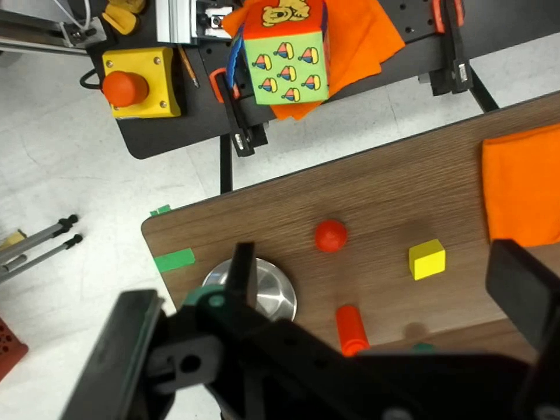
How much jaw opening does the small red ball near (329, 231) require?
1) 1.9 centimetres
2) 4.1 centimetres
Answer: 2) 4.1 centimetres
